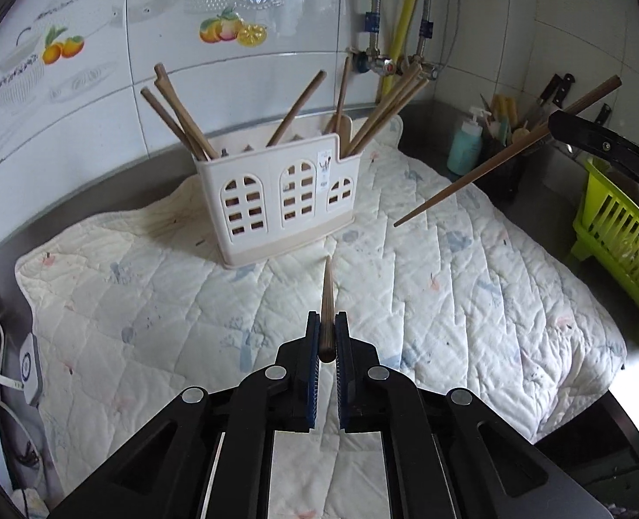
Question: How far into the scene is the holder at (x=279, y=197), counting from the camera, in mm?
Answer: 280 mm

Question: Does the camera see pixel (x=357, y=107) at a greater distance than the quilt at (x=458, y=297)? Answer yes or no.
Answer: yes

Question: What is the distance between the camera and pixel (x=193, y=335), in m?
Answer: 0.251 m

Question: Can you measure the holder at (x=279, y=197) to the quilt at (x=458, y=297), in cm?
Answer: 23.8 cm

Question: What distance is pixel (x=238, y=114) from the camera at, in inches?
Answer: 14.0 in

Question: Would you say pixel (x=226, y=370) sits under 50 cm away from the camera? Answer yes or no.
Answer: yes

